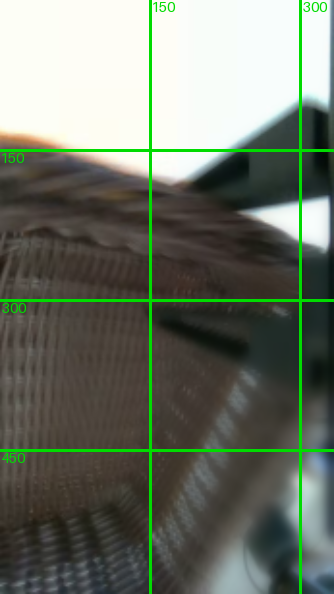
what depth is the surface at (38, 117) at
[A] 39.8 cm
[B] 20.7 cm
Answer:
[B] 20.7 cm
